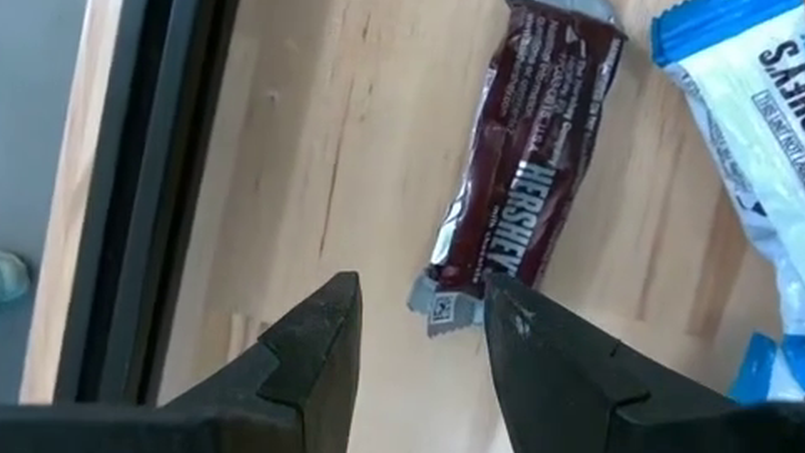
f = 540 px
The dark brown candy bar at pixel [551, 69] — how far ahead of the fingertips along the approach axis? Give it in inches. Roughly is fine. 1
What lateral correction lines the TCP up with the dark brown candy bar? Give it in inches. Roughly is fine. right: 1
